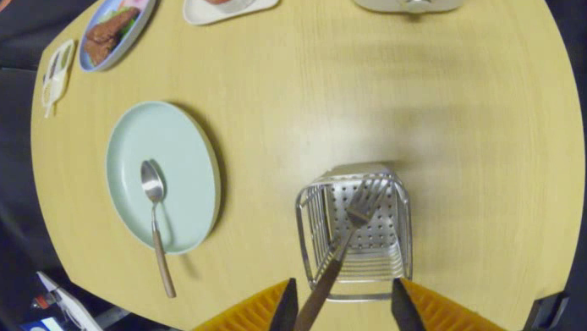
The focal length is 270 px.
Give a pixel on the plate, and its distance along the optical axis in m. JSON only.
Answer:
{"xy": [184, 145], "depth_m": 0.298}

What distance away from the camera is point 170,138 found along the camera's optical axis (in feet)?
1.00

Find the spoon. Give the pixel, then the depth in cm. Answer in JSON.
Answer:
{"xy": [155, 212], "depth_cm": 30.7}

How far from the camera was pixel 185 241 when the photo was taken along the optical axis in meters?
0.31

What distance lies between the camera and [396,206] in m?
0.24

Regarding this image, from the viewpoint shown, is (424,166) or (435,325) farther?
(424,166)

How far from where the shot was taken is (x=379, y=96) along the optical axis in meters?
0.24

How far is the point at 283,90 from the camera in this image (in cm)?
26.8

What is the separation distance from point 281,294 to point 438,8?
295 mm

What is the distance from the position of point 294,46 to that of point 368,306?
332mm

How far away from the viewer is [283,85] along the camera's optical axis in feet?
0.88

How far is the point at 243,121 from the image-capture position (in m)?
0.28

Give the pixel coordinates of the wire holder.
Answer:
[383,234]

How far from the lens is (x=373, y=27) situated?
23.7 centimetres

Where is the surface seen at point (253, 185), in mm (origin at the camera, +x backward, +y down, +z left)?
(-286, 24, 43)

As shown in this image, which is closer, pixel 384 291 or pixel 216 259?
pixel 384 291

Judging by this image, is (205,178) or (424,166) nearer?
(424,166)

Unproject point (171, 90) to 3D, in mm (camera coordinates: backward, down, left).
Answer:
(-309, -107, 160)

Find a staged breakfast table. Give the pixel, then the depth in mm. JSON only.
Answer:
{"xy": [476, 136], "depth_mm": 214}

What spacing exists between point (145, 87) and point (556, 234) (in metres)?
0.56

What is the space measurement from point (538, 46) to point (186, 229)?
1.596 feet
